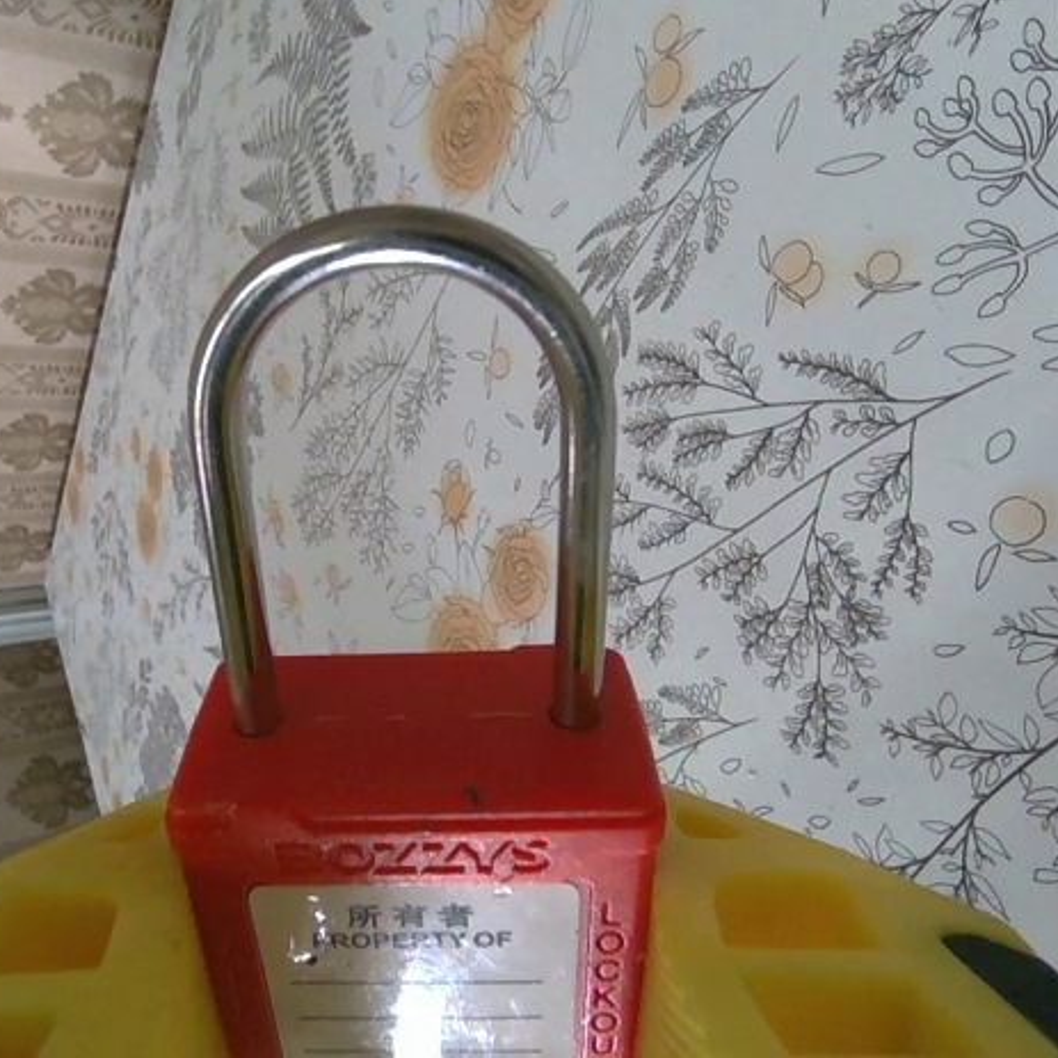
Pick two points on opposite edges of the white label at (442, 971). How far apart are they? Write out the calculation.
True size: about 2.8 cm
Edge pixels: (266, 971), (574, 971)
Size in the image = 574 - 266 = 308 px
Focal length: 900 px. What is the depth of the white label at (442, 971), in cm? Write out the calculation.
Distance = focal length * true size / size in the image = 900 * 2.8 / 308 = 8.2 cm
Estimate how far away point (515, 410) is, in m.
0.27
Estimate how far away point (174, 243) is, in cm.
49.2
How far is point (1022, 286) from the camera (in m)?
0.16
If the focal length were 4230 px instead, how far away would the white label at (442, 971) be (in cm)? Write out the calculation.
Distance = focal length * true size / size in the image = 4230 * 2.8 / 308 = 38.5 cm
